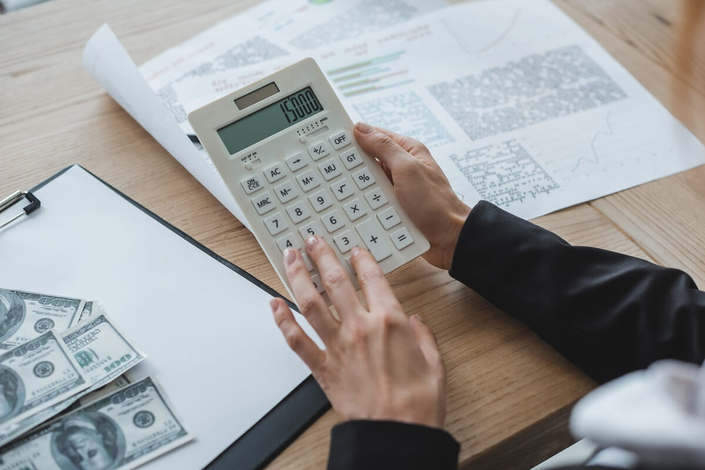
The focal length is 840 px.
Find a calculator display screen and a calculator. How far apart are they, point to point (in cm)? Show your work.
Calculator display screen: at (269, 120), depth: about 60.9 cm
Calculator: at (304, 172), depth: about 60.3 cm
Gap in the image plane: about 4.6 cm
Depth gap = 60.9 - 60.3 = 0.6 cm
Straight-line distance = sqrt(gap in the image plane^2 + depth gap^2) = sqrt(4.6^2 + 0.6^2) = 4.6 cm
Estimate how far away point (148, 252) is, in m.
0.630
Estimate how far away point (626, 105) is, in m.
0.783
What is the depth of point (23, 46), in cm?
81.3
